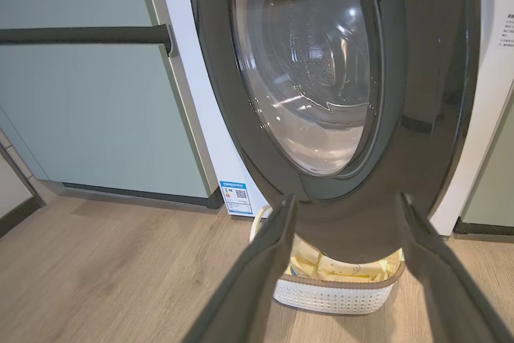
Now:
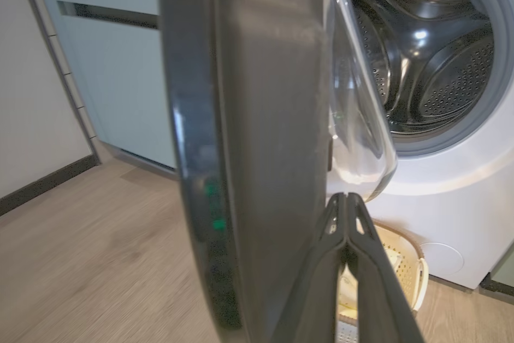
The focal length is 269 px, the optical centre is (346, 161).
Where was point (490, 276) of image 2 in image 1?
[461, 220]
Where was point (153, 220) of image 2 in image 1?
[120, 248]
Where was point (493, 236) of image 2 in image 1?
[456, 181]
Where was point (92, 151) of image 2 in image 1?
[32, 193]
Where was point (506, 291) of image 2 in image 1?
[476, 231]
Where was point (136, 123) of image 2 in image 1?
[76, 150]
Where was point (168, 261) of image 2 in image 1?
[147, 284]
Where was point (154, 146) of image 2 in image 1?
[103, 172]
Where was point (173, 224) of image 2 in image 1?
[143, 246]
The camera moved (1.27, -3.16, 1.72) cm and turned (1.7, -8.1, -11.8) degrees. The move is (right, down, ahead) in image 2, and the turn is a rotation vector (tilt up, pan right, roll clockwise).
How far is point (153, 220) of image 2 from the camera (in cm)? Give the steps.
Same point in image 1: (120, 248)
Lens distortion: too large to triangulate
Depth ≈ 73.4 cm
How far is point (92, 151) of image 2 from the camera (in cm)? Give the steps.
Same point in image 1: (32, 193)
Lens distortion: too large to triangulate
Depth ≈ 87.2 cm
